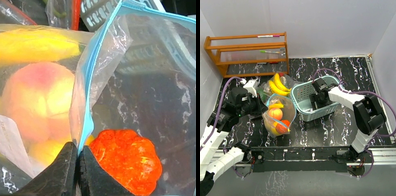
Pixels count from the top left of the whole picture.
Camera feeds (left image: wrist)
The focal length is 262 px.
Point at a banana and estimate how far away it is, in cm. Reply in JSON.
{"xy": [9, 54], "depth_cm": 24.1}
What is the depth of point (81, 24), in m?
0.382
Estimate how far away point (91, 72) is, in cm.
13.1
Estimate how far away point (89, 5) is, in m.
0.336
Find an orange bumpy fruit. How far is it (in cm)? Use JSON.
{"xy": [127, 161], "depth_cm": 24.0}
